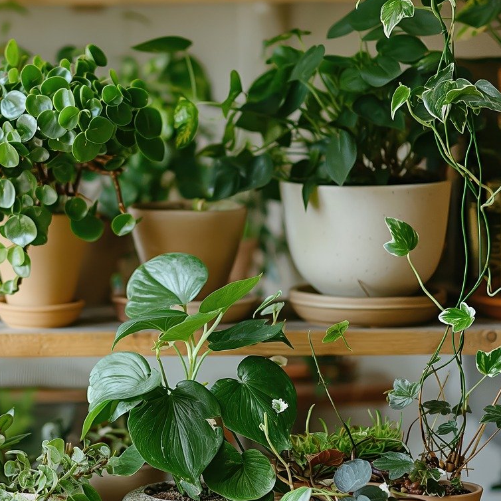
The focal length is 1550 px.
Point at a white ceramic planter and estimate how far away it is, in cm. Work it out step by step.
Location: (363, 235)
Edge pixels: (288, 240), (444, 230)
Size in pixels = √((444 - 288)² + (240 - 230)²) = 156 px
True size ≈ 21.0 cm
Depth = focal length × true size / size in pixels = 1550 × 21.0 / 156 = 208.7 cm
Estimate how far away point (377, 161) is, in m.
2.13
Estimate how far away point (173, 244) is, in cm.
210.3
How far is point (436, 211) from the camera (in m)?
2.08
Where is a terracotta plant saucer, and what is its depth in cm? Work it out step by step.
Location: (363, 307)
Edge pixels: (290, 304), (436, 311)
Size in pixels = √((436 - 290)² + (311 - 304)²) = 146 px
True size ≈ 19.7 cm
Depth = focal length × true size / size in pixels = 1550 × 19.7 / 146 = 209.1 cm
